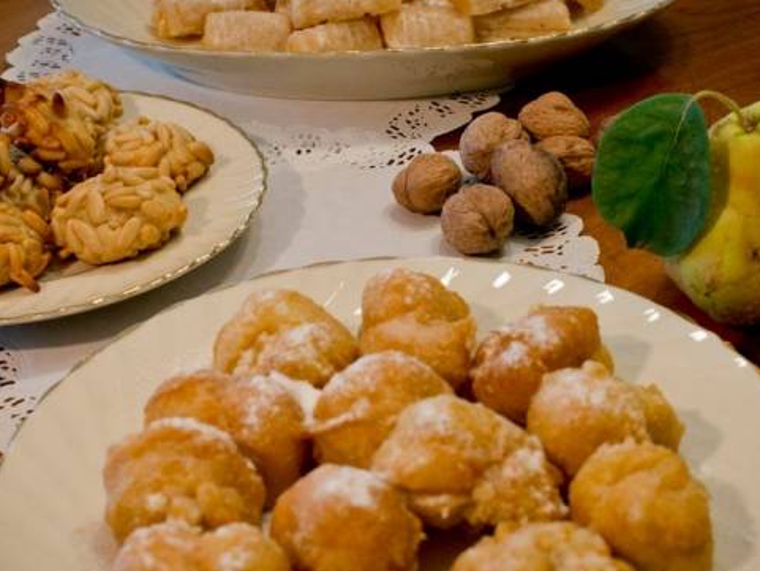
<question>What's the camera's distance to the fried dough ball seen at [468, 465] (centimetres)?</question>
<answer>51.0</answer>
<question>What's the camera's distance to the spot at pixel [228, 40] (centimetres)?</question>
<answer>82.3</answer>
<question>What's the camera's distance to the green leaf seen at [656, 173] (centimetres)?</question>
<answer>62.1</answer>
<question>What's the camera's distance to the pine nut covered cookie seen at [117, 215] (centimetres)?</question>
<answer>66.9</answer>
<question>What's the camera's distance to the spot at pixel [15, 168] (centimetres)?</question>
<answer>69.2</answer>
